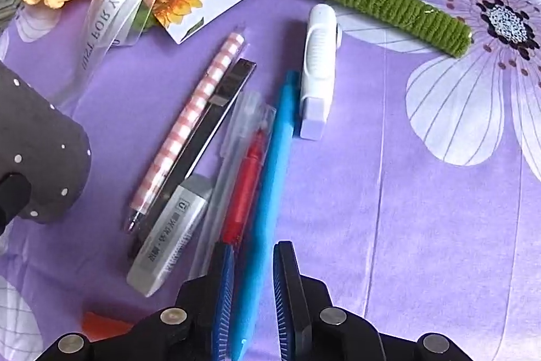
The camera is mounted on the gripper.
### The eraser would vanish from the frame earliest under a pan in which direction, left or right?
Right

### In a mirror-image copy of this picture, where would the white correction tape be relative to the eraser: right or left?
Left

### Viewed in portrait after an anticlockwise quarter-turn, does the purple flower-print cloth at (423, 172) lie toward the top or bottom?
Top

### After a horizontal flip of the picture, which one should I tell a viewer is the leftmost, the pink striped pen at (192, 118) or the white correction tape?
The white correction tape

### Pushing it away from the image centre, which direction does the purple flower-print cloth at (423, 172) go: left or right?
Right

